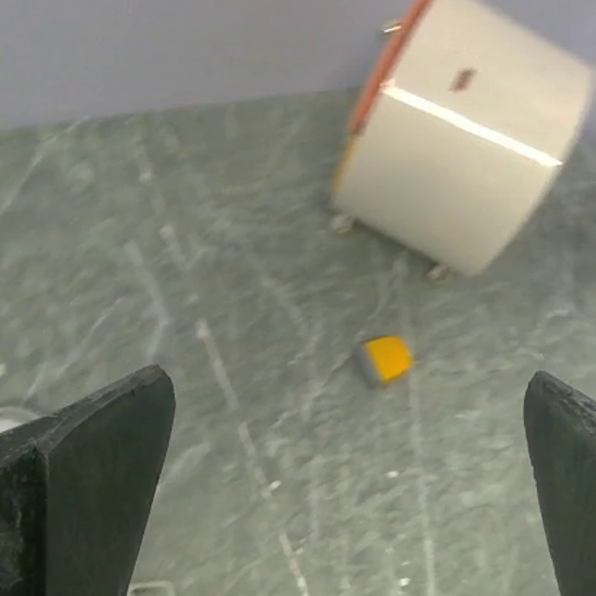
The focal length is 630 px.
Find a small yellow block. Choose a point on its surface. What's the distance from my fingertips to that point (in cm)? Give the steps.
Where the fingertips would meet: at (346, 376), depth ≈ 14.9 cm
Small yellow block: at (384, 355), depth ≈ 62.7 cm
Ahead = object depth − fingertip depth = 62.7 − 14.9 = 47.8 cm
Right of the fingertips ≈ 1.8 cm
Down from the fingertips ≈ 3.6 cm
Distance = √(ahead² + right² + down²) = √(47.8² + 1.8² + 3.6²) = 48.0 cm
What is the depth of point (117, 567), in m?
0.12
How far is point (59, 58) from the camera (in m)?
0.61
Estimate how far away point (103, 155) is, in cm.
66.9
